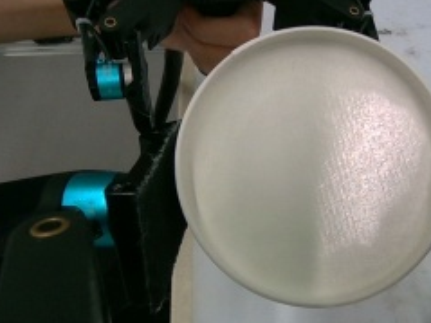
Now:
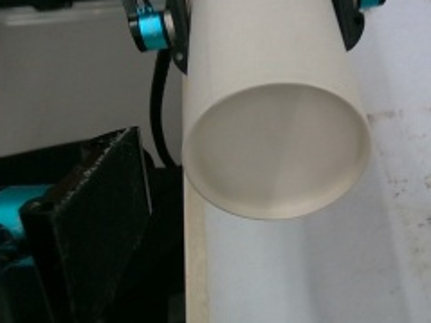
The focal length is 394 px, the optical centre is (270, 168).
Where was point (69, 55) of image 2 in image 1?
[65, 87]
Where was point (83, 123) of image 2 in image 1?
[74, 154]
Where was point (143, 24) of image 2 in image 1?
moved
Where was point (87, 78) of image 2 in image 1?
[81, 110]
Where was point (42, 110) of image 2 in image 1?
[34, 140]
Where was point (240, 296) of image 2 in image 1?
out of view
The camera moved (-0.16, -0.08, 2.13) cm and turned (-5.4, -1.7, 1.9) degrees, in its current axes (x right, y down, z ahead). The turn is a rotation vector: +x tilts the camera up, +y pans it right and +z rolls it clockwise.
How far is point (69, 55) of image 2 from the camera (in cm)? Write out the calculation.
In image 1: (65, 87)
Lens distortion: small
With the camera's turn undone = (65, 87) rotated by (5.4, 1.7, -1.9) degrees = (72, 56)
Parallax in x = 72 − 69 = 3 px, too small to triangulate
Depth by eye ≈ 134.0 cm
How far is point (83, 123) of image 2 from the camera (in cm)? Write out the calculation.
In image 1: (74, 154)
Lens distortion: small
With the camera's turn undone = (74, 154) rotated by (5.4, 1.7, -1.9) degrees = (86, 123)
Parallax in x = 86 − 83 = 3 px, too small to triangulate
Depth by eye ≈ 117.6 cm
